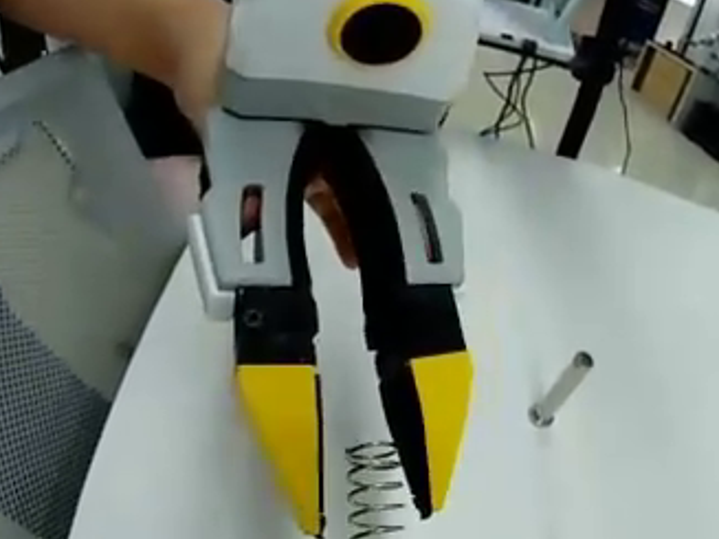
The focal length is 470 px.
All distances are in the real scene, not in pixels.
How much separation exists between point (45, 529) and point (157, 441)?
8.5cm

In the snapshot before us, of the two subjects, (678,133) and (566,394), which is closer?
(566,394)

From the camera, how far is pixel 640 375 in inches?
11.66

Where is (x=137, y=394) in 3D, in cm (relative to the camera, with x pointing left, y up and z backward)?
(12.5, -6.5, -23.4)

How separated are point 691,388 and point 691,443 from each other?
57 millimetres

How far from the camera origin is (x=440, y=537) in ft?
0.638

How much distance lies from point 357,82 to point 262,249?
0.057 meters

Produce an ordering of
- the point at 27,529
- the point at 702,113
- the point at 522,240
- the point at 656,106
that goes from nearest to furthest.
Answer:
the point at 27,529, the point at 522,240, the point at 702,113, the point at 656,106

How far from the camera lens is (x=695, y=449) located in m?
0.249

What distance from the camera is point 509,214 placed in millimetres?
429

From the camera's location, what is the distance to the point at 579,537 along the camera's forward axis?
0.651 feet

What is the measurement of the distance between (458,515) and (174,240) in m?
0.271

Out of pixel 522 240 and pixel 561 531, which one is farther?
pixel 522 240

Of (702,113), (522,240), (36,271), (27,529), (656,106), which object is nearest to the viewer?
(27,529)

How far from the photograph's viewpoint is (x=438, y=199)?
0.155 meters

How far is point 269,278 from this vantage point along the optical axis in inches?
5.01

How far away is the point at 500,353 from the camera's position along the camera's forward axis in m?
0.293

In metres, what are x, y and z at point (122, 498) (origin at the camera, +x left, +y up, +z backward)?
(0.118, -0.106, -0.187)

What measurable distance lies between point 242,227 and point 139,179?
22.0 centimetres

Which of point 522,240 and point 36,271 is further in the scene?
point 522,240

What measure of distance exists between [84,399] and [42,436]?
0.038 metres

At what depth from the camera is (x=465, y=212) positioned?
0.419 meters

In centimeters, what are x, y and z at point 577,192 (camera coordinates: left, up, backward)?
(-24.9, 9.8, -49.9)
